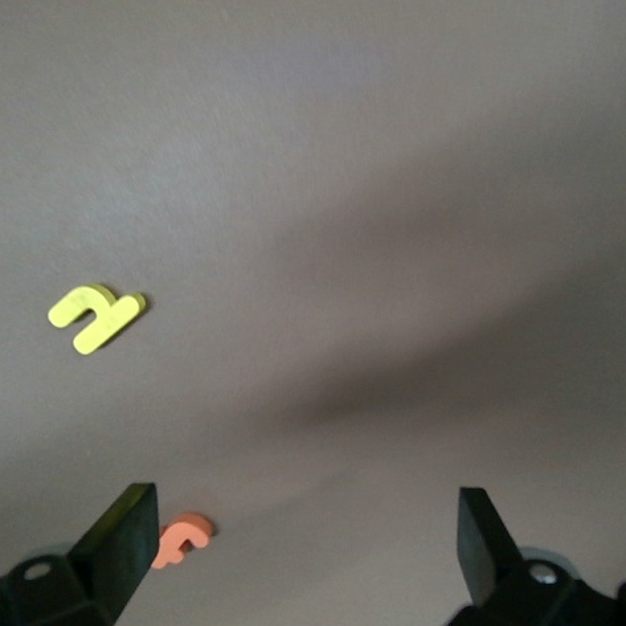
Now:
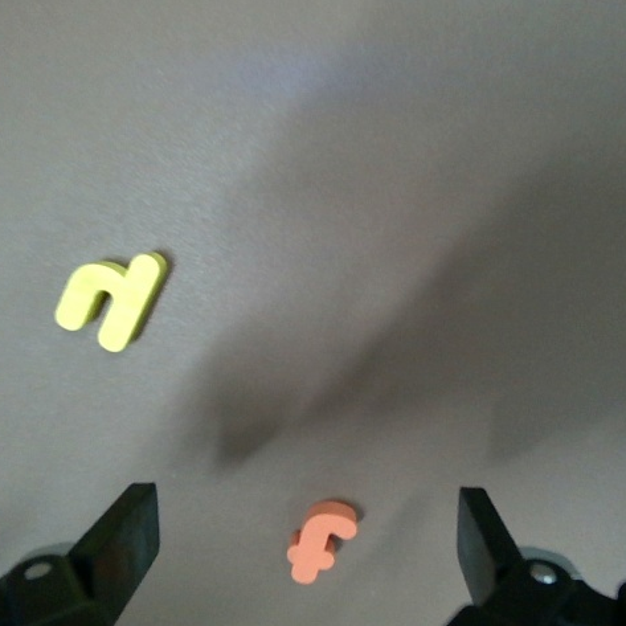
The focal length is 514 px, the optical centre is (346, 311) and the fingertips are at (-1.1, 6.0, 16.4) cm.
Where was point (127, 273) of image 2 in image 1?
[114, 304]
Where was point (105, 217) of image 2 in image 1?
[112, 255]
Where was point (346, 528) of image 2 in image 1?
[199, 539]
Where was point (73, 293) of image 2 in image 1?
[67, 302]
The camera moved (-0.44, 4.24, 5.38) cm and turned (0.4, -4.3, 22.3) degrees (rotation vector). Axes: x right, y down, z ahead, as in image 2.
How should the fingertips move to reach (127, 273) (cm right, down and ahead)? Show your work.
In image 1: (114, 304)
Lens distortion: small
Corrected for the turn = (114, 304) rotated by (-0.4, 4.3, -22.3) degrees = (173, 386)
Disparity in y = 386 - 273 = 113 px
Pixels from centre = 386 - 311 = 75 px
Depth = (focal length * move down - pixels from centre * move ahead) / disparity = (514 * 4.24 - 75 * 5.38) / 113 = (2179.36 - 403.5) / 113 = 1775.86 / 113 = 15.7 cm
Right of the camera = (x - centre x) * depth / focal length = (127 - 346) * 15.7 / 514 = -6.7 cm
Down from the camera = (y - centre y) * depth / focal length = (273 - 311) * 15.7 / 514 = -1.2 cm
From the fingertips = (right, down, depth) - fingertips = (-6.7, -1.2, 15.7) - (-1.1, 6.0, 16.4) = (-5.6, -7.2, -0.7) cm
Between the fingers? no
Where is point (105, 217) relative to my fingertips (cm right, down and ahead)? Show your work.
In image 1: (112, 255)
Lens distortion: small
Corrected for the turn = (112, 255) rotated by (-0.4, 4.3, -22.3) degrees = (153, 343)
Disparity in y = 343 - 217 = 126 px
Pixels from centre = 343 - 311 = 32 px
Depth = (focal length * move down - pixels from centre * move ahead) / disparity = (514 * 4.24 - 32 * 5.38) / 126 = (2179.36 - 172.16) / 126 = 2007.2 / 126 = 15.9 cm
Right of the camera = (x - centre x) * depth / focal length = (105 - 346) * 15.9 / 514 = -7.5 cm
Down from the camera = (y - centre y) * depth / focal length = (217 - 311) * 15.9 / 514 = -2.9 cm
From the fingertips = (right, down, depth) - fingertips = (-7.5, -2.9, 15.9) - (-1.1, 6.0, 16.4) = (-6.4, -8.9, -0.5) cm
Between the fingers? no
